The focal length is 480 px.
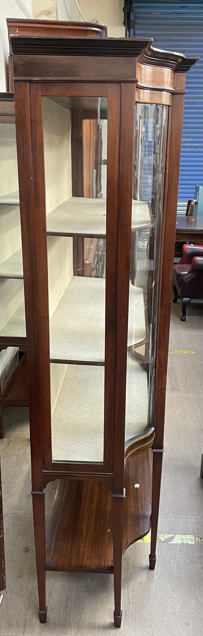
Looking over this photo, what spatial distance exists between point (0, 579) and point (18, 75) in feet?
4.74

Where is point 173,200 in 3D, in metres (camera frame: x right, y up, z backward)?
(0.22, 0.36, -1.46)

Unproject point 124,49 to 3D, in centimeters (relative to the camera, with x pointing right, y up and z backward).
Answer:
(5, 58, -103)

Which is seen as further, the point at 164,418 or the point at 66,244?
the point at 164,418

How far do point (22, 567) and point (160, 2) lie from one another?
235 inches

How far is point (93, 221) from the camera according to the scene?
1223 mm

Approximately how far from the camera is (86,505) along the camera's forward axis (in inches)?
74.1

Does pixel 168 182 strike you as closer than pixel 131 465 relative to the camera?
Yes

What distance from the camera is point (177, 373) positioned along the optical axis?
3.48m

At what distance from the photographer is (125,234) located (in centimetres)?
117

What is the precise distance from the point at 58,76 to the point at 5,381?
2113mm

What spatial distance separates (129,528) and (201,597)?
1.12ft

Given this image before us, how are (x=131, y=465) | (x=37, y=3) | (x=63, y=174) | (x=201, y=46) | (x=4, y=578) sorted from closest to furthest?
(x=63, y=174)
(x=4, y=578)
(x=131, y=465)
(x=37, y=3)
(x=201, y=46)

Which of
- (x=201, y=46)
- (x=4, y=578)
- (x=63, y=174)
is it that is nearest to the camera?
(x=63, y=174)

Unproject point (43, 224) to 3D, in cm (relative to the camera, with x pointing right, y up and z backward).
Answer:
(-14, 23, -118)

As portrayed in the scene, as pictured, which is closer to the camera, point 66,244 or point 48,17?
point 66,244

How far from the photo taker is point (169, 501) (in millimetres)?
2186

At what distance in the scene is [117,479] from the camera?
4.67 feet

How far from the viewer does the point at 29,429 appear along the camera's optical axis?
2.80 meters

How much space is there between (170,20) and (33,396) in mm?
5722

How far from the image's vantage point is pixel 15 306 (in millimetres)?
2814

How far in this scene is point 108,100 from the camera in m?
1.08

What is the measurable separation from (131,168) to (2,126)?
146cm
